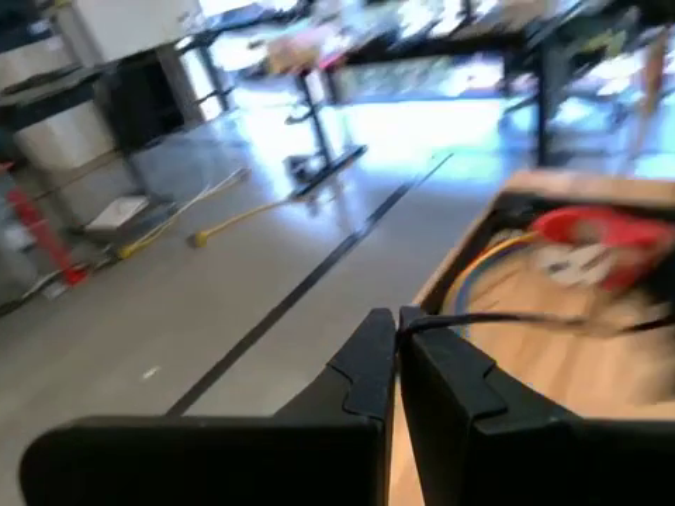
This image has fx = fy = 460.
Query: Along the viewing direction, how far away is point (x=606, y=86)?
Result: 2.78 m
Query: Camera-to-point (x=466, y=224) range?
Result: 2.18 m
Query: Camera distance of point (x=393, y=31)?
Result: 2.09 m
Query: How far away from the viewer does point (x=566, y=78) sit?
Result: 2.38 m
Query: As seen in the photo, which lies farther from the camera: point (x=336, y=89) or point (x=162, y=280)?
Result: point (x=336, y=89)
Query: how far away is point (x=567, y=211) from the camera in this shot
Result: 0.53 m
Query: Please compute the straight-line distance between point (x=567, y=211) and point (x=336, y=89).
Result: 3.63 m
Query: Measure how far point (x=606, y=86) and point (x=393, y=31) are from each other.
Result: 1.57 m
